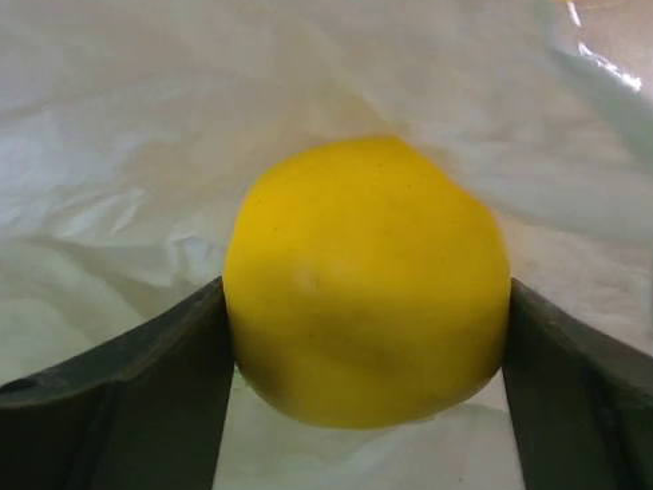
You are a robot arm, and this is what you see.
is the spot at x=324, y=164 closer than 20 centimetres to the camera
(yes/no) Yes.
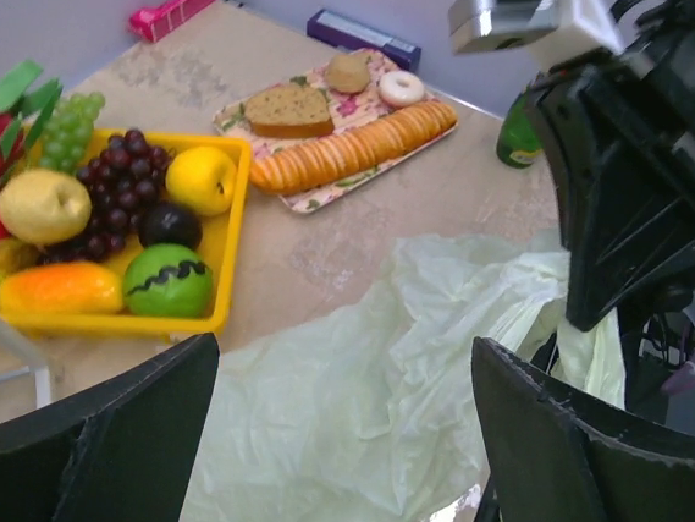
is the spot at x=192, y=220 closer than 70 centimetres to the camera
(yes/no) Yes.
